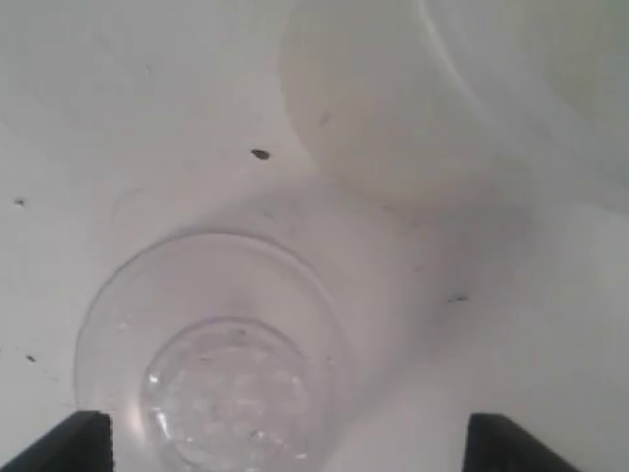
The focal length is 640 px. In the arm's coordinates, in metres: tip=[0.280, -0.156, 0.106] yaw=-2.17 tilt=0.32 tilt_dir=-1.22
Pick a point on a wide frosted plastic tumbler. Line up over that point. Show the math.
Wide frosted plastic tumbler: pixel (516, 95)
Spot straight below the gripper: (226, 340)
Error right in the picture ≈ 0.104 m
Error up in the picture ≈ 0.085 m
Picture right, in the arm's axes = (cos(yaw), sin(yaw)) = (cos(-2.17), sin(-2.17)) = (-0.564, -0.826)
Picture up, in the arm's axes = (-sin(yaw), cos(yaw)) = (0.826, -0.564)
Move = error right · picture right + error up · picture up = 0.104 · (-0.564, -0.826) + 0.085 · (0.826, -0.564) = (0.012, -0.134) m
New position = tip + move = (0.280, -0.156) + (0.012, -0.134) = (0.292, -0.290) m
Distance to move = √(0.012² + (-0.134)²) = 0.135 m
Already lined up (within 0.02 m)? 0.135 ≥ 0.02, so no
